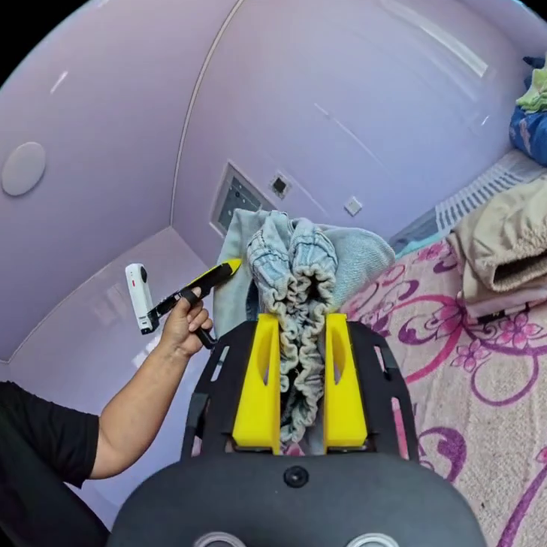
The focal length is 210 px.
How much distance separates the camera from pixel (378, 146)? Answer in a sentence.
From where the picture was taken, pixel (378, 146) is about 3.3 feet away.
Which lies at the greater depth: pixel (458, 430) or pixel (364, 195)? Answer in a sentence.
Between pixel (364, 195) and pixel (458, 430), the one that lies farther from the camera is pixel (364, 195).
Looking at this photo, what's the depth of pixel (159, 170)? Answer in a sentence.
Measured from the camera, pixel (159, 170) is 6.9 feet away.
farther from camera: pixel (223, 233) or pixel (188, 232)? Answer in a sentence.
From the camera's viewpoint, the farther of pixel (223, 233) and pixel (188, 232) is pixel (188, 232).
Find the depth of pixel (279, 150). Answer in a sentence.
The distance from the camera to pixel (279, 150) comes out to 4.6 feet.
